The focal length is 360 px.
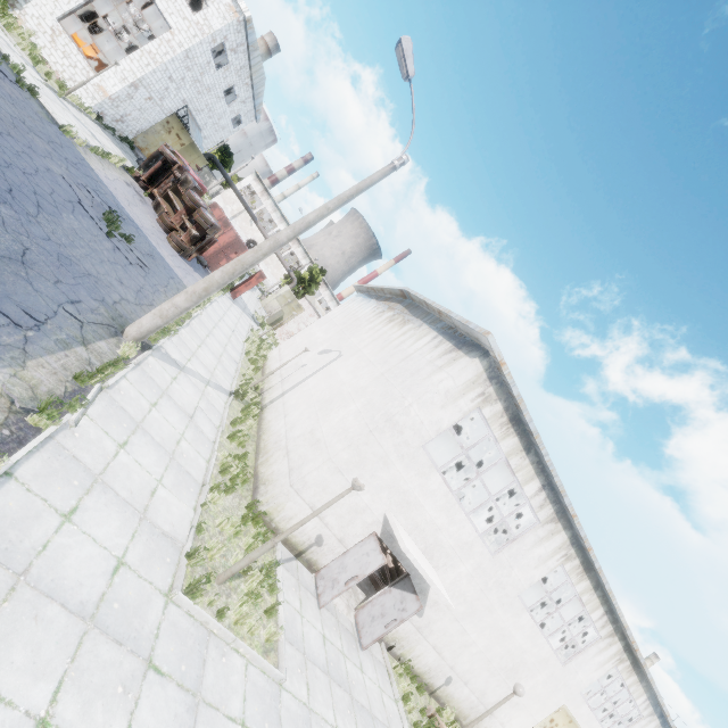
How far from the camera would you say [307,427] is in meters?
12.4

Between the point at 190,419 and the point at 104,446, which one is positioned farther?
the point at 190,419

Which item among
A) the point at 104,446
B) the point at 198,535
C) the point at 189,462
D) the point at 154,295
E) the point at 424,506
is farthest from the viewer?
the point at 154,295

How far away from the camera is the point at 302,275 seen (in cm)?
4884

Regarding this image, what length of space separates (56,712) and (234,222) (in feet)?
218

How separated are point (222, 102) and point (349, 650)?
126ft

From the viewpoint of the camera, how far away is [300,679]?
7.54 metres

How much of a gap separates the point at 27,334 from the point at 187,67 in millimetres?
25622

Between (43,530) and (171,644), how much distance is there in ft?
8.02

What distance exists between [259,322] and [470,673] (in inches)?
1107

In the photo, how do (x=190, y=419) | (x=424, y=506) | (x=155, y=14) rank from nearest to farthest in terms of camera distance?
(x=190, y=419), (x=424, y=506), (x=155, y=14)

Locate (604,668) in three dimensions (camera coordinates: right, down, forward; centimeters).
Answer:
(1087, 1375, 1645)

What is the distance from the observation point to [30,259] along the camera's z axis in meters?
7.89

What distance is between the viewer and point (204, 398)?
463 inches

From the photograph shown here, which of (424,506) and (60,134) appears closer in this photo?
(424,506)

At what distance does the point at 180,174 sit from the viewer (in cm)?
2281

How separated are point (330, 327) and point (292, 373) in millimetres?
4806

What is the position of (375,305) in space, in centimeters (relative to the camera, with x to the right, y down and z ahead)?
(67, -329, 2045)

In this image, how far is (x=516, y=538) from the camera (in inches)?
505

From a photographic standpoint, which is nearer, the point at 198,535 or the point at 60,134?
the point at 198,535

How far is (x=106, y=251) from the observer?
1182cm

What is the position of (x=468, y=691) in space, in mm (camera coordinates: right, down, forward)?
(4155, 13055, 14531)

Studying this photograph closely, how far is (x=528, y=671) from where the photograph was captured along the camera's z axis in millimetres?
15133
